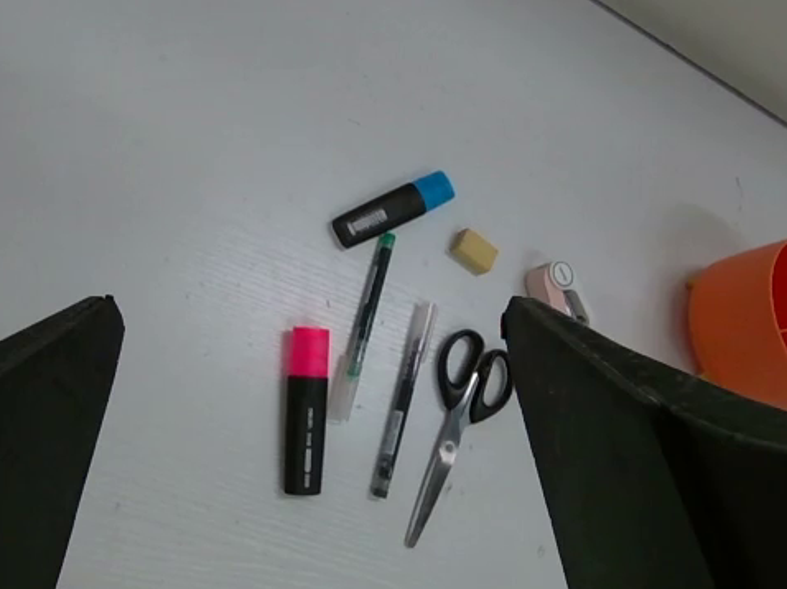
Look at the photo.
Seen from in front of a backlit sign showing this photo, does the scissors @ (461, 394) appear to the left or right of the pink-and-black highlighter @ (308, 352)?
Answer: right
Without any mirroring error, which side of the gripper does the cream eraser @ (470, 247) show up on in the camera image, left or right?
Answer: right
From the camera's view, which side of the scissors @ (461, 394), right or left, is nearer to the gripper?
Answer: left
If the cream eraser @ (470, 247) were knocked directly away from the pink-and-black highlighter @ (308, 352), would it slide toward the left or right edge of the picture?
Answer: right
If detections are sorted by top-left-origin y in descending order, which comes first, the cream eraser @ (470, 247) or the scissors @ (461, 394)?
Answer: the scissors
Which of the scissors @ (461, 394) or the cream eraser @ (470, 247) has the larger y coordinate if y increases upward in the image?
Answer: the cream eraser
